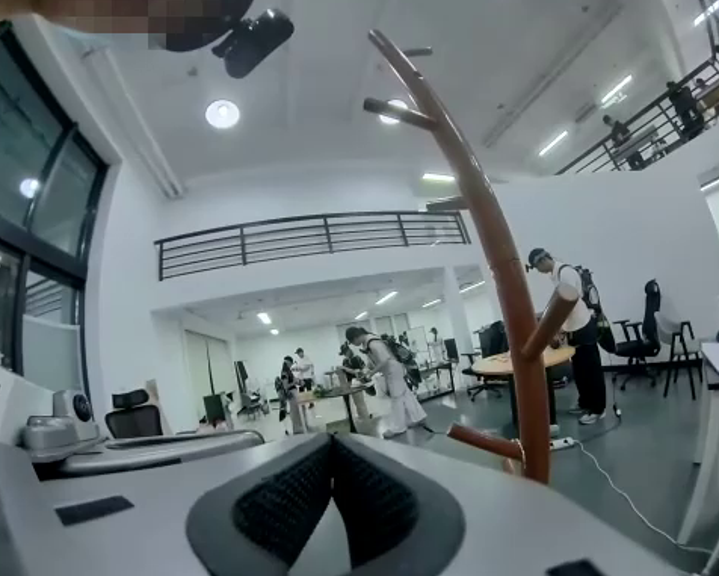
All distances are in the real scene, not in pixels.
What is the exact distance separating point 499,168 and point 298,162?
6.080 m

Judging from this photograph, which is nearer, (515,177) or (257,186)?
(257,186)

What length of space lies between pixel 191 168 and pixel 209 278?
2.534 m

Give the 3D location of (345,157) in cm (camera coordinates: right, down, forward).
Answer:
(-27.8, -299.9, 500.6)

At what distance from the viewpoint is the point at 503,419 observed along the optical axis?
2.309 metres

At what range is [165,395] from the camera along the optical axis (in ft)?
8.917

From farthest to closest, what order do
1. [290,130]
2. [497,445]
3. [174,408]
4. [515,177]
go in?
[515,177] > [290,130] > [174,408] > [497,445]

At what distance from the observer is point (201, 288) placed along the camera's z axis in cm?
325.4

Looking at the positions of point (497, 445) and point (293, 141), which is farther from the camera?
point (293, 141)

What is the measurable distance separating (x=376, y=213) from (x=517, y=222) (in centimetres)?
269.0

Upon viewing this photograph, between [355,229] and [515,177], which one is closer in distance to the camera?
[355,229]

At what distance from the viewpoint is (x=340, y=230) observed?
446.3 centimetres

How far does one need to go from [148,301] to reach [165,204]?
214.3cm

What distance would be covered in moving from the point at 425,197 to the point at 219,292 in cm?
647.9

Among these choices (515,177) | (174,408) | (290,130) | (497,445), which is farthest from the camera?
(515,177)

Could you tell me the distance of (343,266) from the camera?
3997 millimetres

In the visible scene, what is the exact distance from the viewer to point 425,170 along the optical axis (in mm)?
6062

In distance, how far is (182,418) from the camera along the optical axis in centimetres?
300.7

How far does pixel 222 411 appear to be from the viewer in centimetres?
378.5

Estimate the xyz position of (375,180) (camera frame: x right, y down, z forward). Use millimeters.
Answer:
(406, -2568, 5342)

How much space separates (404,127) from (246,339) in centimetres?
750.9

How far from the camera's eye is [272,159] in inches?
176.06

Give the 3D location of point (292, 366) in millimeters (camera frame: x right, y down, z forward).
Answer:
(-1358, 1590, 4318)
